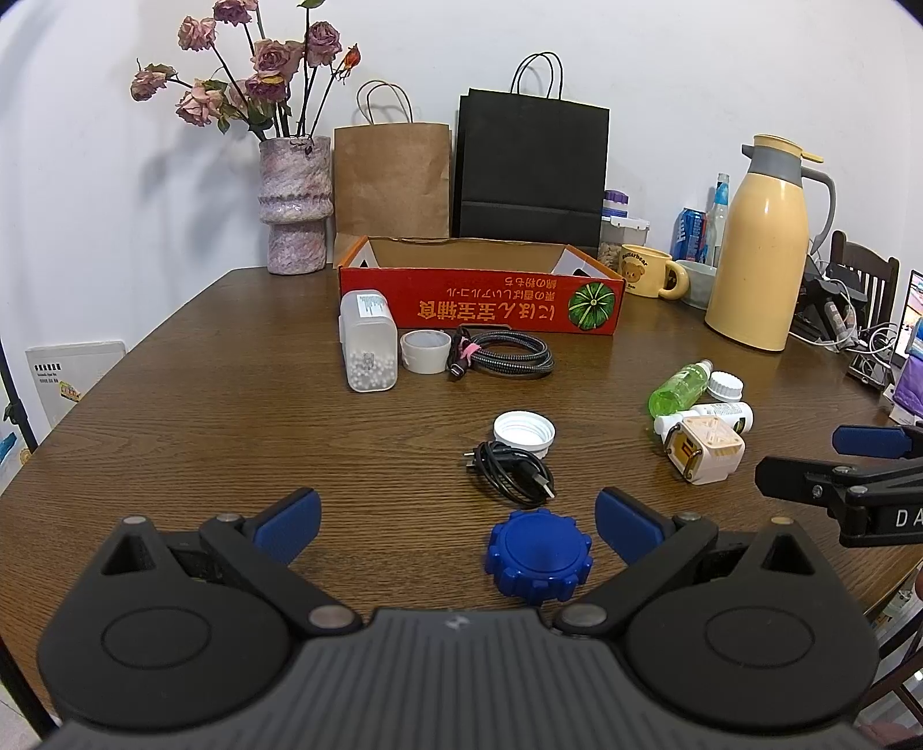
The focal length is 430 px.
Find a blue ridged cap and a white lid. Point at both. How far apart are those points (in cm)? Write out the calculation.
Blue ridged cap: pixel (540, 558), depth ≈ 18.8 cm
White lid: pixel (524, 431), depth ≈ 28.4 cm
Offset across the image ≈ 5.1 cm
Depth offset = 28.4 − 18.8 = 9.6 cm
Straight-line distance = √(offset across the image² + depth offset²) = √(5.1² + 9.6²) = 10.9 cm
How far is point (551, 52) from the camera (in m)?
0.634
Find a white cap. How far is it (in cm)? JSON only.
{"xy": [725, 386], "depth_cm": 36.5}
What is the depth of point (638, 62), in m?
0.648
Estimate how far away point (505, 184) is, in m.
0.659
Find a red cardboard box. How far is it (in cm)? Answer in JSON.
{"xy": [431, 282], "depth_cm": 45.1}
